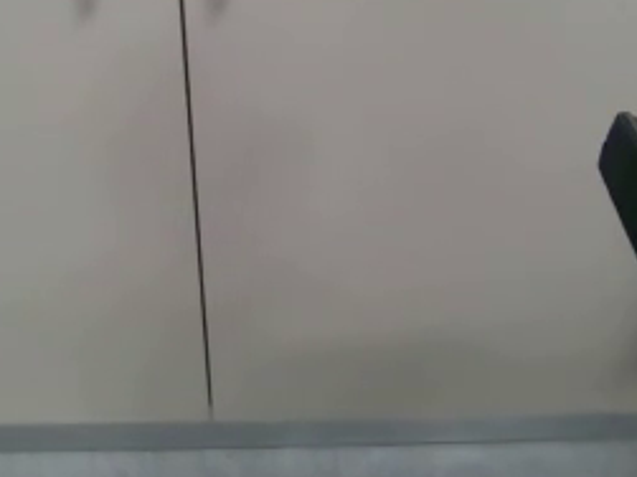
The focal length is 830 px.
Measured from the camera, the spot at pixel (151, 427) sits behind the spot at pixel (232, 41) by 29.2 cm.
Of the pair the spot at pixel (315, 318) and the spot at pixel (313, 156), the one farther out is the spot at pixel (315, 318).
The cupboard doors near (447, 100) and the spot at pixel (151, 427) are 44.3 cm apart.
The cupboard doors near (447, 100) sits 55.6 cm from the camera.
